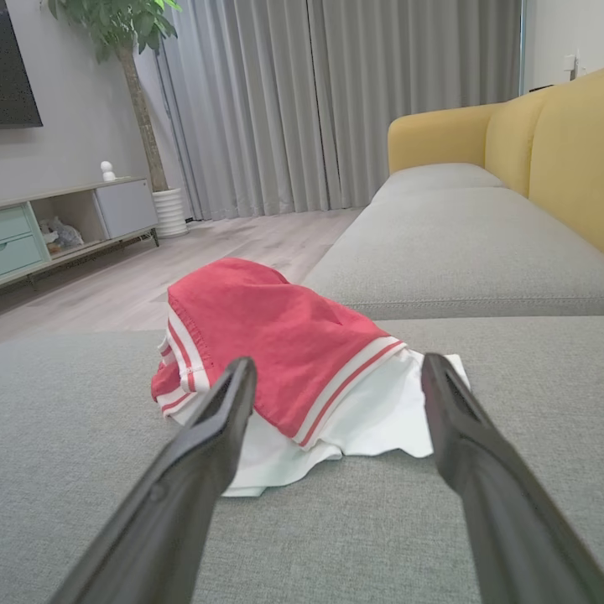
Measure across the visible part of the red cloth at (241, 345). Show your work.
Real size ≈ 13.8 cm
Opposite edges: (167, 327), (364, 375)
Apparent size = √((364 − 167)² + (375 − 327)²) = 203 px
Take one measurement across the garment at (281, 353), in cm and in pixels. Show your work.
Real size ≈ 15.4 cm
Opposite edges: (261, 265), (308, 470)
Apparent size = √((308 − 261)² + (470 − 265)²) = 210 px
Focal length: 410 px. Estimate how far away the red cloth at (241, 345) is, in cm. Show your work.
Distance from the camera = focal length × real size / apparent size = 410 × 13.8 / 203 = 27.9 cm
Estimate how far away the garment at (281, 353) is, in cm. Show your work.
Distance from the camera = focal length × real size / apparent size = 410 × 15.4 / 210 = 30.1 cm
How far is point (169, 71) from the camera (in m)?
3.493
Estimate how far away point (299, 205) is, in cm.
373.6
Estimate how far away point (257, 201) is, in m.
3.791
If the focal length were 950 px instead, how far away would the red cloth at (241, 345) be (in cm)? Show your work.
Distance from the camera = focal length × real size / apparent size = 950 × 13.8 / 203 = 64.6 cm
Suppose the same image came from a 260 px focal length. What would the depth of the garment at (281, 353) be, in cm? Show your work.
Distance from the camera = focal length × real size / apparent size = 260 × 15.4 / 210 = 19.1 cm
